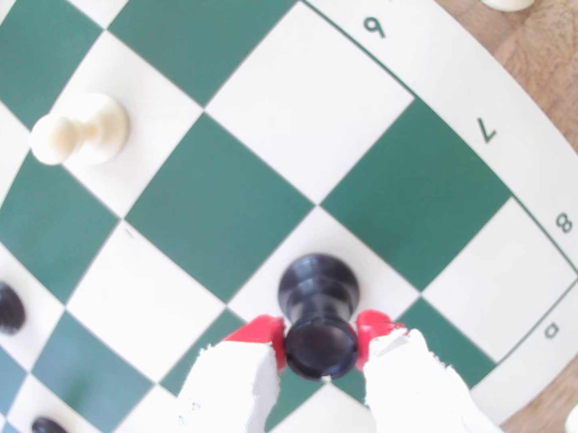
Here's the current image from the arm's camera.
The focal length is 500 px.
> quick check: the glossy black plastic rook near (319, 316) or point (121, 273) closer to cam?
The glossy black plastic rook near (319, 316).
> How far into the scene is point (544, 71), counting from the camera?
11.0 cm.
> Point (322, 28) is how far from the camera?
11.1 cm.
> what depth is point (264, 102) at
11.7 cm.
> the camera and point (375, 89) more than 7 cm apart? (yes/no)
Yes.
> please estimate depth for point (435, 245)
12.3 cm.
